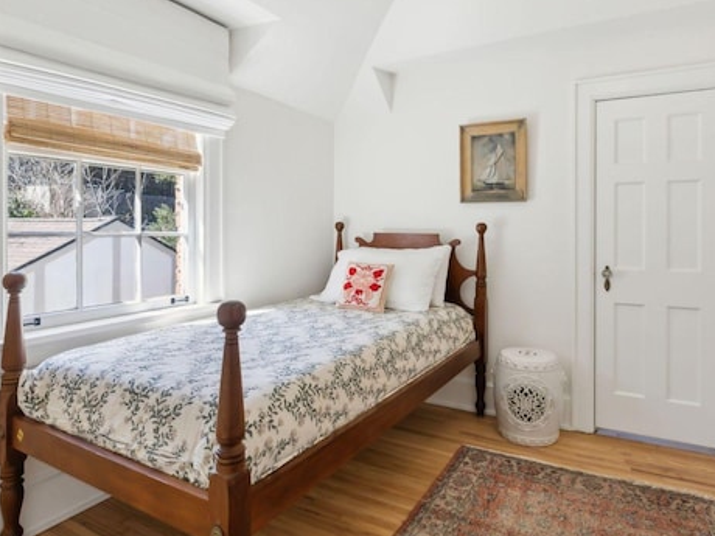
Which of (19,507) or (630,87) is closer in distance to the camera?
(19,507)

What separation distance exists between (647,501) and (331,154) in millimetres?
2817

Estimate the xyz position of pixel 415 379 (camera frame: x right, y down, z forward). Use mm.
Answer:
(272, 508, 2252)

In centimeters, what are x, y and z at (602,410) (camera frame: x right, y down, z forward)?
(140, 81, 274)

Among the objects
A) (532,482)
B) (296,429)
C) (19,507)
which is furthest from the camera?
(532,482)

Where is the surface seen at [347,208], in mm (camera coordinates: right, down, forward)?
(-70, -448, 3621)

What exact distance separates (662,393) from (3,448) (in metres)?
2.99

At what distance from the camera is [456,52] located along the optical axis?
111 inches

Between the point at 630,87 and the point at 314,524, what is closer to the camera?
the point at 314,524

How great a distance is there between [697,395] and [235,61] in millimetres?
3057

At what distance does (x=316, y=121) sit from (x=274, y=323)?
5.52 ft

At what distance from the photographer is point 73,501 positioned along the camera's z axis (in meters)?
2.13

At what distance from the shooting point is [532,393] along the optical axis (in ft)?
8.48

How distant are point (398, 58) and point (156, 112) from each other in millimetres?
1504

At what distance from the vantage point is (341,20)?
2.71m

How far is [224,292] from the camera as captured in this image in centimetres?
282

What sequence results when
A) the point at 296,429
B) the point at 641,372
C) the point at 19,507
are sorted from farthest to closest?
the point at 641,372 > the point at 19,507 > the point at 296,429

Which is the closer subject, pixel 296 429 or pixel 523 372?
pixel 296 429

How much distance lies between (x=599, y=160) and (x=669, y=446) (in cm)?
158

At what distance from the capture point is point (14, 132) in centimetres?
192

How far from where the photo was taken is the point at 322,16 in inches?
103

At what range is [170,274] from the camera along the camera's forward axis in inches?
104

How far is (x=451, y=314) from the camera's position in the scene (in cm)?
278
